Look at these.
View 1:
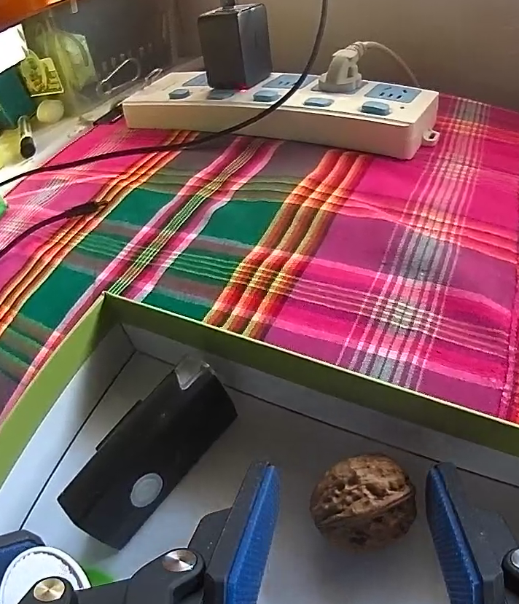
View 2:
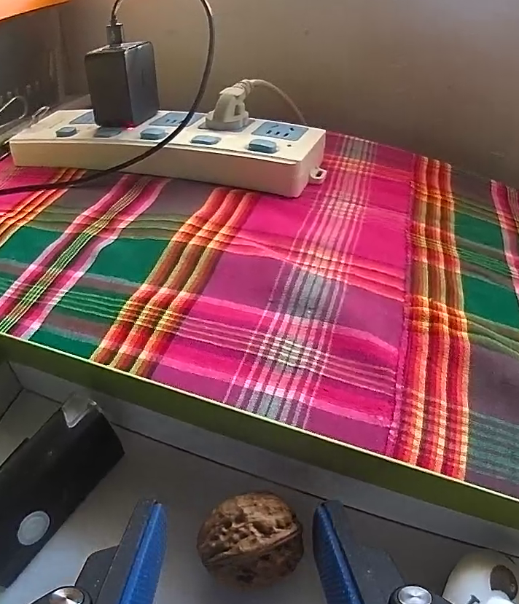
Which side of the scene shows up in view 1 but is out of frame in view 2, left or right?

left

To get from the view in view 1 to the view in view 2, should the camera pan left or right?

right

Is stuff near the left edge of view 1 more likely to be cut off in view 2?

yes

